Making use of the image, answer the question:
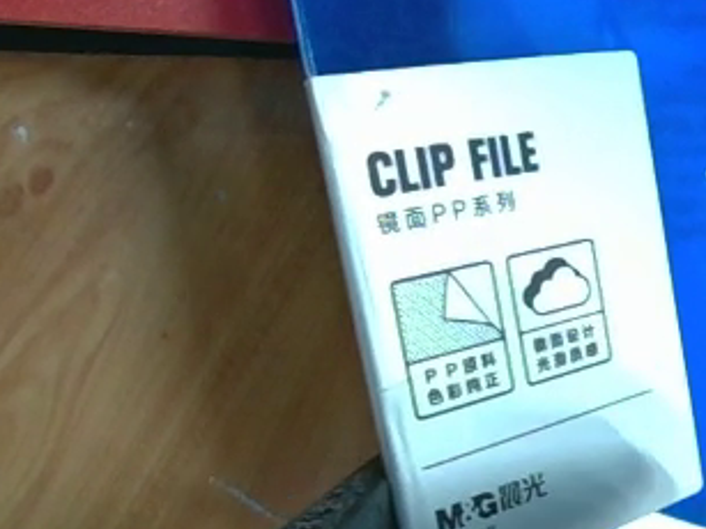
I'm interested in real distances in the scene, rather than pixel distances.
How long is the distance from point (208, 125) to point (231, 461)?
0.05m

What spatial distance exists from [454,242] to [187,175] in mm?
53

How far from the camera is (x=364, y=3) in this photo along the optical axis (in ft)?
0.42

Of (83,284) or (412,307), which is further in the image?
(83,284)

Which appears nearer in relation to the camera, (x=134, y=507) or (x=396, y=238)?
(x=396, y=238)

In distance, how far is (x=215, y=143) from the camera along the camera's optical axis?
0.550 ft

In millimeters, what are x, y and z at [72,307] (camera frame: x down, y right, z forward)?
(7, -40, 161)

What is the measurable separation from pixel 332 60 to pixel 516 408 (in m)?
0.05

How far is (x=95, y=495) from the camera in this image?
0.532 ft

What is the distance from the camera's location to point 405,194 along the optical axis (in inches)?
5.07

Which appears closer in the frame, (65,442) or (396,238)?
(396,238)

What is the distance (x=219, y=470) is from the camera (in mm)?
168

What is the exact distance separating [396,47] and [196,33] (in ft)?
0.09

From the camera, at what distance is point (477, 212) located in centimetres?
13.2

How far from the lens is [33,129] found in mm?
159

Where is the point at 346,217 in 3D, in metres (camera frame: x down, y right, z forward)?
(-0.006, 0.000, 0.126)

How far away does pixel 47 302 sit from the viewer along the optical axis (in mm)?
160

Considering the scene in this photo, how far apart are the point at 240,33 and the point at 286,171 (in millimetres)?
36

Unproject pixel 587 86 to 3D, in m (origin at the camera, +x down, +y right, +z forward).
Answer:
(-0.026, 0.034, 0.142)

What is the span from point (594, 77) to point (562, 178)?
0.053ft

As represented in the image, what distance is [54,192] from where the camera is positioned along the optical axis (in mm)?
160
